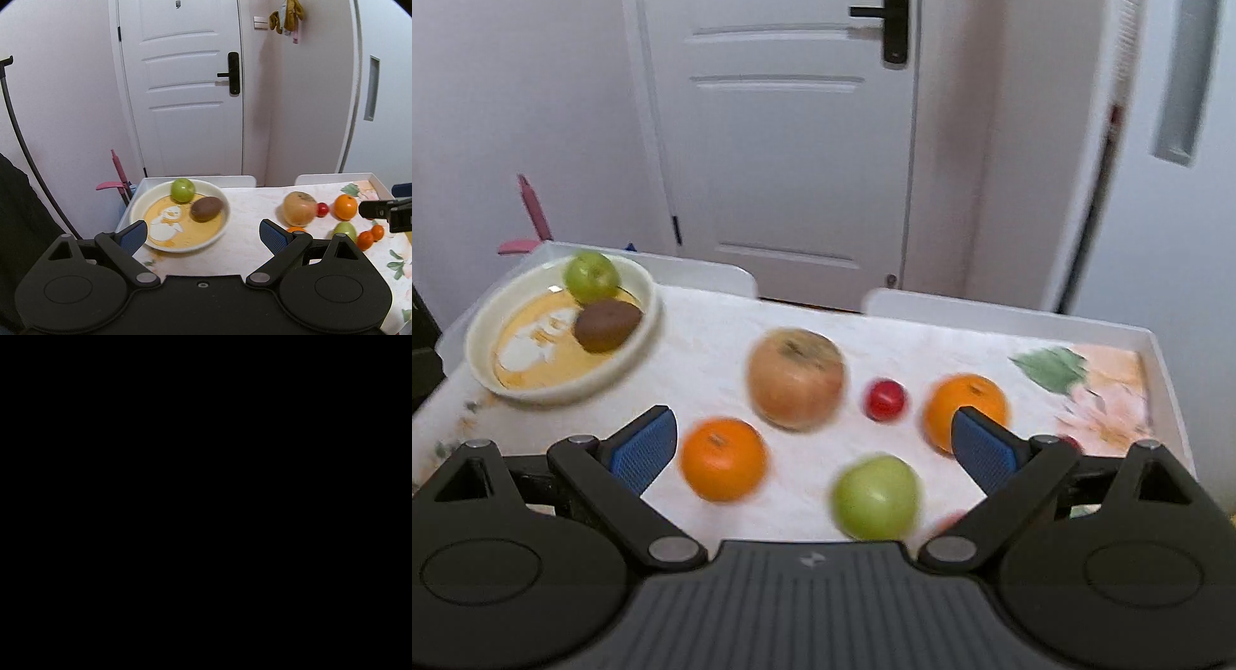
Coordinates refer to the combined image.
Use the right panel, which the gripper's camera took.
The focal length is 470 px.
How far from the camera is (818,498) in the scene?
304mm

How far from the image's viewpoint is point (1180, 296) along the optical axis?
0.405 metres

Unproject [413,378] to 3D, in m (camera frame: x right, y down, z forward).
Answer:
(-0.180, 0.023, 0.149)

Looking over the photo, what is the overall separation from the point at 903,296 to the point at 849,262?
1059mm

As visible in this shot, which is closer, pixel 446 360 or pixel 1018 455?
pixel 1018 455

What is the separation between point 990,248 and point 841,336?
0.617 m

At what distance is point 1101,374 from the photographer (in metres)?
0.370

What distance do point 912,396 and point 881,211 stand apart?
3.342ft

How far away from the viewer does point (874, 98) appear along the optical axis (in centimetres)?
108.6

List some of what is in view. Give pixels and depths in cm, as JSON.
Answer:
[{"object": "small red fruit", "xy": [885, 399], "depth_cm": 33.9}, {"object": "brown kiwi", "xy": [608, 324], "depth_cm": 37.7}, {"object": "cream bowl", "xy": [481, 355], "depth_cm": 36.6}, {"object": "green apple", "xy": [591, 275], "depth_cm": 41.7}, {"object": "large tan apple", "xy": [795, 378], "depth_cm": 30.8}]

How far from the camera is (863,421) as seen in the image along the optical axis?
35.2cm

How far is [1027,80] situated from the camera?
0.577m

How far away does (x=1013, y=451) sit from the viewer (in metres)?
0.103

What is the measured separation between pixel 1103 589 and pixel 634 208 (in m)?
1.506

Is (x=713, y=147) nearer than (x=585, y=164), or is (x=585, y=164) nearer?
(x=585, y=164)

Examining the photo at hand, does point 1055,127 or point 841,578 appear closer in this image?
point 841,578

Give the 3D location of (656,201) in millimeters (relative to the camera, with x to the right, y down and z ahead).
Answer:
(-550, -434, 1443)

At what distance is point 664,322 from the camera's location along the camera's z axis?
1.419ft
